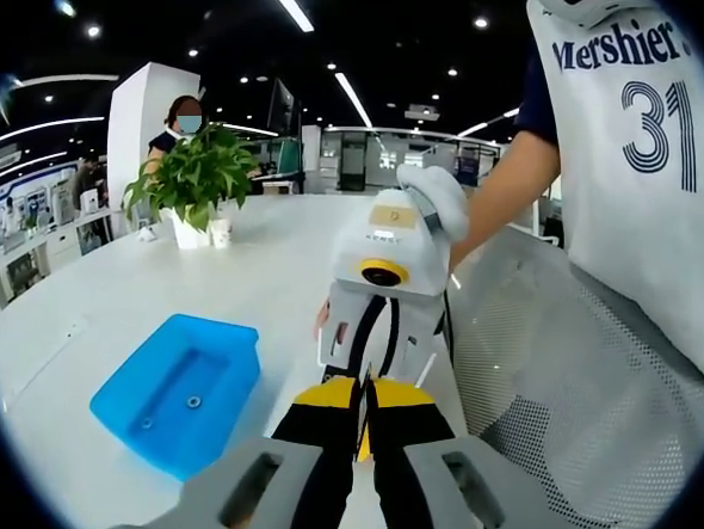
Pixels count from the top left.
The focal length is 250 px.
From the viewpoint of this photo, pixel (427, 136) is 4.8 m away.
From the viewpoint of this photo, pixel (469, 392) is 0.2 m away.
From the viewpoint of this photo, pixel (190, 186) is 0.5 m away.
From the viewpoint of this photo, pixel (377, 168) is 5.0 m away.
